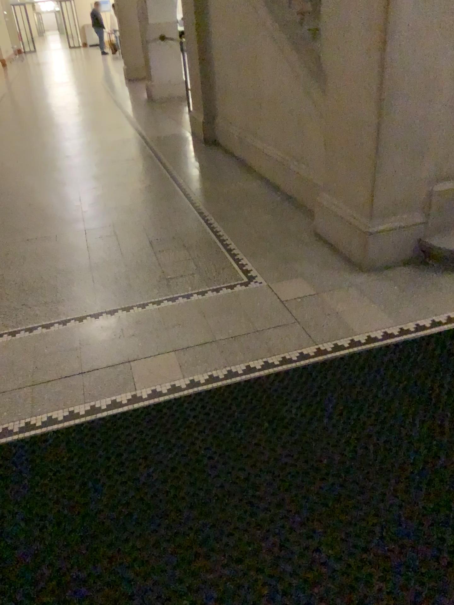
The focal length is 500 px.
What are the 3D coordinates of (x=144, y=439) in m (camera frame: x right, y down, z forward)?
(-0.29, 0.51, 1.77)

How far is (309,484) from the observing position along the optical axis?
1.55 meters

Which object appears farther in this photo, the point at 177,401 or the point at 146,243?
the point at 146,243

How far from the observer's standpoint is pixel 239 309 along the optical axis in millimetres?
2465

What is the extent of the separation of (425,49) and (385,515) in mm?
1981

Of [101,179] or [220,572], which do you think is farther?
[101,179]

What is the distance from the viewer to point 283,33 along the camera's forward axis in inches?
132

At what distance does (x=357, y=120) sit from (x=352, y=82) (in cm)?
18

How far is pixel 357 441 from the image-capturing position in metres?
1.68

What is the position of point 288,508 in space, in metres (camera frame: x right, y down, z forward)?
(0.19, 0.63, 1.48)

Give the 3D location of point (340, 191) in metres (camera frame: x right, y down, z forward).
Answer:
(0.65, -0.60, 2.85)

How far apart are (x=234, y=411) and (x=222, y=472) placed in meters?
0.29

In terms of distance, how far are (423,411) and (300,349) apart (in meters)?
0.56

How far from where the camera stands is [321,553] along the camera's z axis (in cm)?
136

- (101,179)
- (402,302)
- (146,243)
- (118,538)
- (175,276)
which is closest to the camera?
(118,538)

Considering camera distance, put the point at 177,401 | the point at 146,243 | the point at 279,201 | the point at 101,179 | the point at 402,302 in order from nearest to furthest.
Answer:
the point at 177,401
the point at 402,302
the point at 146,243
the point at 279,201
the point at 101,179

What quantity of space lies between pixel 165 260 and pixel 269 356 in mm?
1159

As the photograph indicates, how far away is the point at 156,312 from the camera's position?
2.50m

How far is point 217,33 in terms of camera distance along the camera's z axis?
476 centimetres

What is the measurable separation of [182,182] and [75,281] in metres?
1.77

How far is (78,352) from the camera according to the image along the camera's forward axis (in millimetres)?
2252

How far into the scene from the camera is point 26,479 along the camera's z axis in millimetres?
1648

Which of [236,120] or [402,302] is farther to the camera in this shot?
[236,120]
